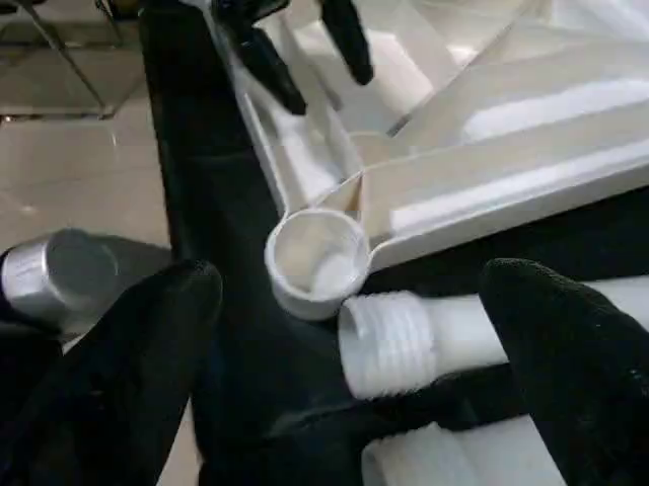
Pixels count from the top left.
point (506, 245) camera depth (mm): 269
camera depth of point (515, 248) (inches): 10.6
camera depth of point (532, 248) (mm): 269
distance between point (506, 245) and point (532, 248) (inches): 0.7
